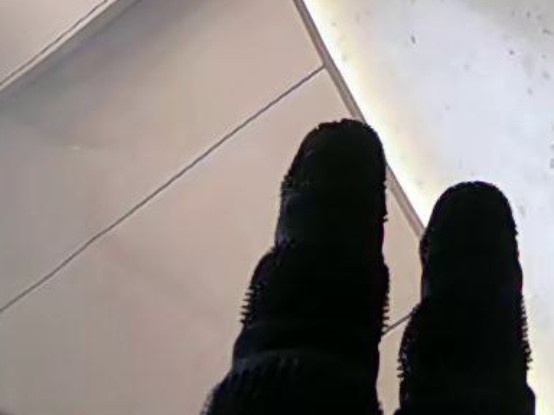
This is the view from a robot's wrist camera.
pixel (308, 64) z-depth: 747 mm
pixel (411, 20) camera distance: 659 mm
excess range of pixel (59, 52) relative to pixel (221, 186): 161 mm
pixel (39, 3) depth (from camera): 962 mm
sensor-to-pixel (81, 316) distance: 840 mm
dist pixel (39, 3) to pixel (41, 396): 440 mm
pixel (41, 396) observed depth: 840 mm
